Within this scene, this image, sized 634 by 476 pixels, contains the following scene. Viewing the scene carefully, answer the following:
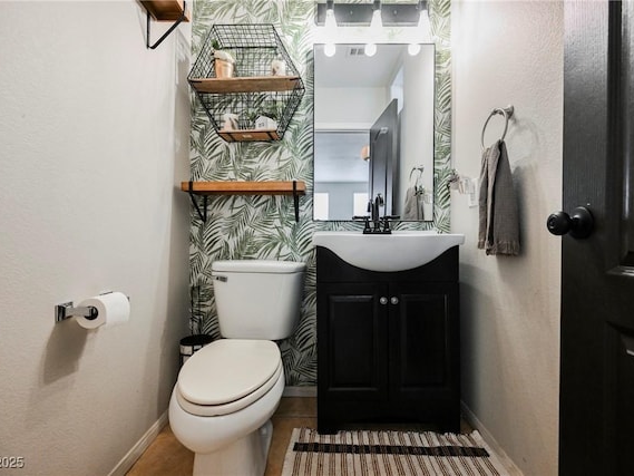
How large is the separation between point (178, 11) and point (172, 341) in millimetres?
1526

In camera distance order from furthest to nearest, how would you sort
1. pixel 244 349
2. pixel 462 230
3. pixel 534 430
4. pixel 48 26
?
pixel 462 230, pixel 244 349, pixel 534 430, pixel 48 26

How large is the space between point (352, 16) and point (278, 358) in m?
1.83

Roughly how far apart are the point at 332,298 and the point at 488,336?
0.69 m

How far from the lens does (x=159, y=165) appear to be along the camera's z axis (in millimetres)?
1589

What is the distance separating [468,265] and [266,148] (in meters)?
1.25

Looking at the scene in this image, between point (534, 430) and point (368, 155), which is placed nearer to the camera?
point (534, 430)

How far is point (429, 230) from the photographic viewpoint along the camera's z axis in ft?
6.33

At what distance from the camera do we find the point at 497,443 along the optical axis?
1.38 meters

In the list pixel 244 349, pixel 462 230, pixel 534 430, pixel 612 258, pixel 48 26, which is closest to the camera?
pixel 612 258

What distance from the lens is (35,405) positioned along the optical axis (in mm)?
910

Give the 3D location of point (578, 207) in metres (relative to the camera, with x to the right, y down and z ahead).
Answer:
(0.51, -0.06, 0.66)

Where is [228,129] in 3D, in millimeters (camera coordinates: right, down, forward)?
(-466, -574, 1811)

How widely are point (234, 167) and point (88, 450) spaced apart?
4.62 ft

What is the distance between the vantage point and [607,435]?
0.60 m

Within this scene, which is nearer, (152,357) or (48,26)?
(48,26)

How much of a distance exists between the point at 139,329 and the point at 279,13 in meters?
1.81

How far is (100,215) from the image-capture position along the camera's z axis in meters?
1.16

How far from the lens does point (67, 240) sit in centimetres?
102

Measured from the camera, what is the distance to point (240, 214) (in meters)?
1.95

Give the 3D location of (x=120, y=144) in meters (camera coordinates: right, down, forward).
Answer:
(-0.73, -0.35, 1.27)

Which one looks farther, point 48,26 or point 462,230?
point 462,230

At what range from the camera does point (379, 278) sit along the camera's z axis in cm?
152
